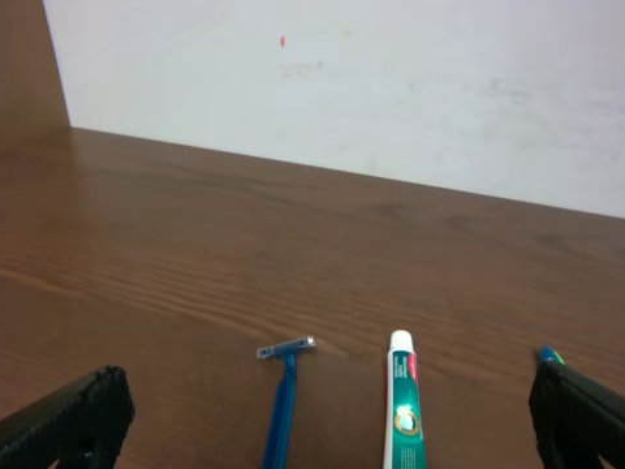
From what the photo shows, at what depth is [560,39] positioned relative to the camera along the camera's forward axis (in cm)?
48.3

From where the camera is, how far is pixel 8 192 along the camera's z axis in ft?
1.64

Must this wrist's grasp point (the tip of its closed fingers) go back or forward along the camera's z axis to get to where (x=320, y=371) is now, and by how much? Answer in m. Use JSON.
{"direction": "forward", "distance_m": 0.212}

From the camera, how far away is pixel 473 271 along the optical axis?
0.43 meters

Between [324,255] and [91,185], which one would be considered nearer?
[324,255]

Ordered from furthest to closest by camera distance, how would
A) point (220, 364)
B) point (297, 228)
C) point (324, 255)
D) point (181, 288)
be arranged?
point (297, 228) > point (324, 255) > point (181, 288) > point (220, 364)

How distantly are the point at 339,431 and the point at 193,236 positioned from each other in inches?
10.33

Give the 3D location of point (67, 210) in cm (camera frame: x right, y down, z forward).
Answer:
(-27.5, -2.7, 47.5)

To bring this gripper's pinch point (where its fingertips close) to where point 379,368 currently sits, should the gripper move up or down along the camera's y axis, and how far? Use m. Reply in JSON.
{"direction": "down", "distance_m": 0.066}

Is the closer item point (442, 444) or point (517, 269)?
point (442, 444)

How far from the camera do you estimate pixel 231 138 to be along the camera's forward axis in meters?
0.65

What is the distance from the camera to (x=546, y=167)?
55.8cm

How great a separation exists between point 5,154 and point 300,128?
1.359 feet

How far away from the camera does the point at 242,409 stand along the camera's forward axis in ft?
0.91

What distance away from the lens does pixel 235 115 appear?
0.63m

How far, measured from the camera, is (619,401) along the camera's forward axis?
7.0 cm

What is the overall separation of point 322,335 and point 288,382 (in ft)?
0.18

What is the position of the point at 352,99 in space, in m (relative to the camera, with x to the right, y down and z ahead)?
(0.054, -0.184, 0.578)

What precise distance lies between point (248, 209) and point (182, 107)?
243mm

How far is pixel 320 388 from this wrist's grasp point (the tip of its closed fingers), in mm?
213

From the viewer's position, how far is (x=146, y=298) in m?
0.36

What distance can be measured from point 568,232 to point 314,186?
32.6 cm

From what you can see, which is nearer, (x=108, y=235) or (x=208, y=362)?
(x=208, y=362)

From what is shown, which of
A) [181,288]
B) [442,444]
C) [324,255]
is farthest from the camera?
[324,255]

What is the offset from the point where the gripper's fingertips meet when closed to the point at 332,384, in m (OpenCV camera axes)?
(0.013, 0.072, 0.202)

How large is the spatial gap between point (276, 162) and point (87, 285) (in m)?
0.34

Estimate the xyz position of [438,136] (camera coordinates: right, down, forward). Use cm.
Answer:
(17.1, -13.4, 57.3)
